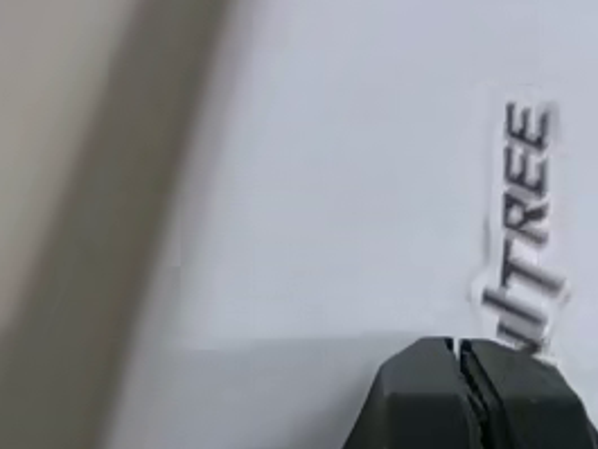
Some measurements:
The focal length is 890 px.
Input: How far apart are the point at 37,215 and the point at 186,359 in real space, point to point?
Output: 4.0 cm
Input: Depth of the point at 37,215 from the viewer?
Output: 12.4 cm
Input: How far off is the point at 235,12 from whoever took this picture?
Output: 12.8 cm
Input: between the point at 267,411 and the point at 578,57 which is further from camera
Output: the point at 578,57
Input: In the actual world, the point at 377,39 is how far from the point at 578,57?
Output: 3.2 cm
Input: How far do you reckon the point at 235,12 is from the point at 267,411?
Output: 6.0 cm
Input: Is the point at 186,359 more in the foreground than the point at 377,39? Return a boolean.
Output: true
Input: For this image, determine the depth of the point at 179,344.
Output: 9.5 cm
